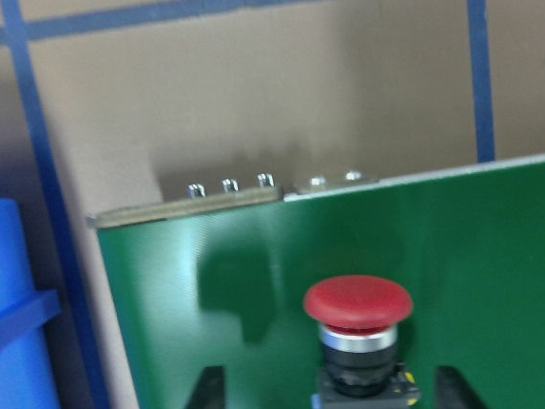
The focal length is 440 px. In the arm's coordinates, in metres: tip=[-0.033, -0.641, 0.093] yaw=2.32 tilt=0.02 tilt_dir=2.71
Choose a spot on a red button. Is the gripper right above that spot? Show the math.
Red button: at (348, 303)
Going straight down, the gripper lands at: (330, 358)
Error right in the image ≈ 0.008 m
Error up in the image ≈ 0.024 m
Image right, in the arm's axes = (cos(yaw), sin(yaw)) = (cos(2.32), sin(2.32)) = (-0.681, 0.732)
Image up, in the arm's axes = (-sin(yaw), cos(yaw)) = (-0.732, -0.681)
Move = error right · image right + error up · image up = 0.008 · (-0.681, 0.732) + 0.024 · (-0.732, -0.681) = (-0.023, -0.010) m
New position = tip + move = (-0.033, -0.641) + (-0.023, -0.010) = (-0.056, -0.651) m
Distance to move = √((-0.023)² + (-0.010)²) = 0.025 m
Lined up (within 0.02 m)? 0.025 ≥ 0.02, so no
